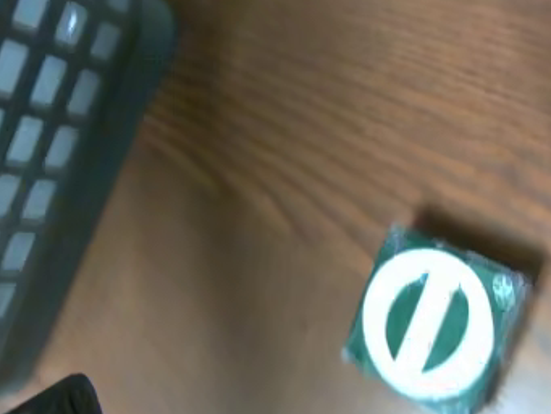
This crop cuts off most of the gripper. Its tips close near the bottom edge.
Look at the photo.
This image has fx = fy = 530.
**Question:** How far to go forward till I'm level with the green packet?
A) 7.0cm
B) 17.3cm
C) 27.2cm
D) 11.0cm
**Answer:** D)

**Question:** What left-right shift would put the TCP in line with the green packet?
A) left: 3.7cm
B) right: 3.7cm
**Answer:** B)

